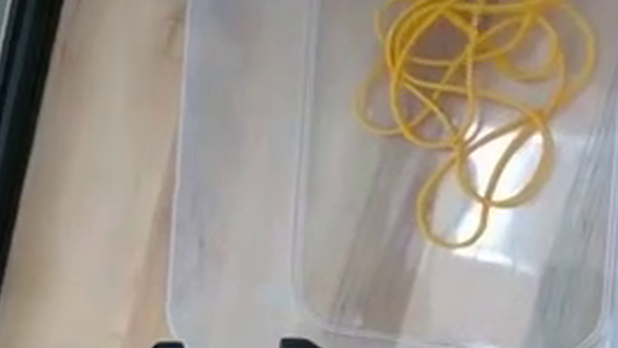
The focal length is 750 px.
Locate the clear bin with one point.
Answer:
(231,169)

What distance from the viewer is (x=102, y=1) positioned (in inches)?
15.35

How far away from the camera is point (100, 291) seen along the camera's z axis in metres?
0.371

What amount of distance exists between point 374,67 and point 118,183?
0.462 feet

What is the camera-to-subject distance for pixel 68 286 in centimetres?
38.1

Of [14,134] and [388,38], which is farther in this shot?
[14,134]

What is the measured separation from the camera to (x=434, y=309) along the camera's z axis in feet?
0.982

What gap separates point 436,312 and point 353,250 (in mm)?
41

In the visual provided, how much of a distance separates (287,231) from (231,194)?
0.109ft

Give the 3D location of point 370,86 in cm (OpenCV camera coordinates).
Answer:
(2.3, -3.5, 32.1)

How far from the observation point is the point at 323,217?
1.061ft

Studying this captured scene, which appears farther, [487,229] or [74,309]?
[74,309]

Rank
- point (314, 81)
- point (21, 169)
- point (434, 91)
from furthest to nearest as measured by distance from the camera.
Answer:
1. point (21, 169)
2. point (314, 81)
3. point (434, 91)

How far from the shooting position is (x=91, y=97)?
38.6 cm

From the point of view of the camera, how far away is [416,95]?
312 millimetres

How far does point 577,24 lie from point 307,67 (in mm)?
104

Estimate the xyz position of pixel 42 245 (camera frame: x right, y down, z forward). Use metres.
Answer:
(-0.146, 0.039, 0.391)

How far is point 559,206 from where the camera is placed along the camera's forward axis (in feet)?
0.939
